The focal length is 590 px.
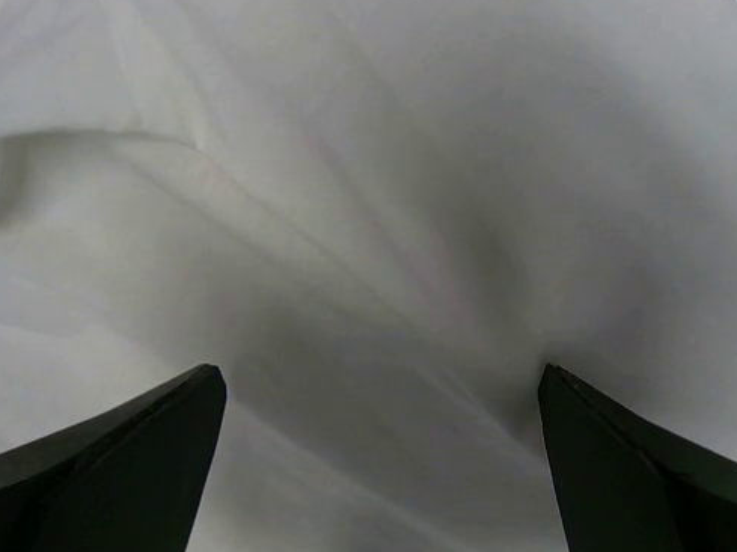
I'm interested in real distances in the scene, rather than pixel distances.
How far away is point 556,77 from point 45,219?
14.6cm

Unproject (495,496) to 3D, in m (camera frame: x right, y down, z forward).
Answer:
(0.036, 0.063, 0.161)

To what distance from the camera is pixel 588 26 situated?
0.120 meters

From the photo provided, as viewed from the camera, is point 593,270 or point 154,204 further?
point 154,204

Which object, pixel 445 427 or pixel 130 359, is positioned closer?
pixel 445 427

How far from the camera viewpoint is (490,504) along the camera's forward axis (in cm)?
16.3

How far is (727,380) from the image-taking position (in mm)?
132

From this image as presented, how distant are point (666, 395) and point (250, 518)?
0.440ft

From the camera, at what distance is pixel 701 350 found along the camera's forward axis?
13.2 cm

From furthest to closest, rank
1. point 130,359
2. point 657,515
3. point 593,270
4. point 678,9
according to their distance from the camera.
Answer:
point 130,359 → point 593,270 → point 678,9 → point 657,515

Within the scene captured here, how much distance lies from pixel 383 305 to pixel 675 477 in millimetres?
88

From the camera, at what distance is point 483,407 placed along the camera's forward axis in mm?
154

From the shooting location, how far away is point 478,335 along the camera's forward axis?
14.8 cm

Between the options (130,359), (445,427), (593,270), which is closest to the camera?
(593,270)

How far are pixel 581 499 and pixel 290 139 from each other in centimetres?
10.4

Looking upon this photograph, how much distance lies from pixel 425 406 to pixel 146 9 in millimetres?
121

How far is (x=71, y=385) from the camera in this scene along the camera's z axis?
197 mm

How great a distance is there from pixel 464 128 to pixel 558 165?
0.073 feet

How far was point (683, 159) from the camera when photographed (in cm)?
12.1

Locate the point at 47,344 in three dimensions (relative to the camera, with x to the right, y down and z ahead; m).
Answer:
(-0.103, 0.022, 0.194)

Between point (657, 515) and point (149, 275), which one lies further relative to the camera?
point (149, 275)

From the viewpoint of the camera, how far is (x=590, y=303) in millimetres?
137

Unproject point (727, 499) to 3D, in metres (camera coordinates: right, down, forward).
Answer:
(0.042, 0.026, 0.064)
